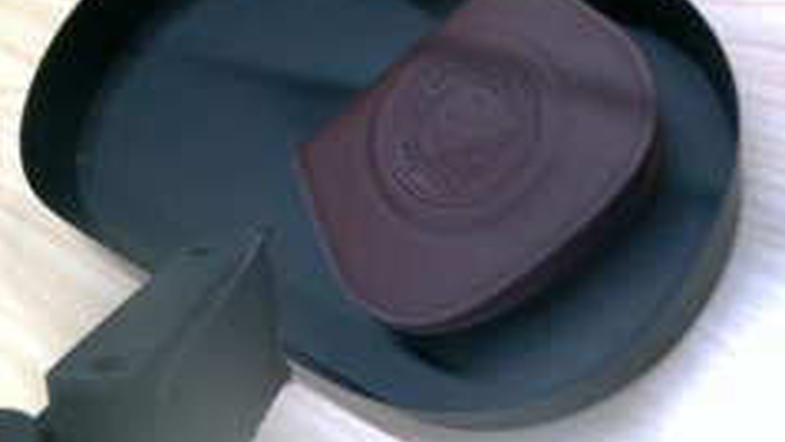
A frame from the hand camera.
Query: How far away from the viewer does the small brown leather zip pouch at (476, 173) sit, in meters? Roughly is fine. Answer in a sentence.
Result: In this image, the depth of the small brown leather zip pouch at (476, 173) is roughly 0.20 m.
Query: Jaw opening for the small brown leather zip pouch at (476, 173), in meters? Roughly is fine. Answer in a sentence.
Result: To grasp the small brown leather zip pouch at (476, 173), the gripper must open about 0.11 m.
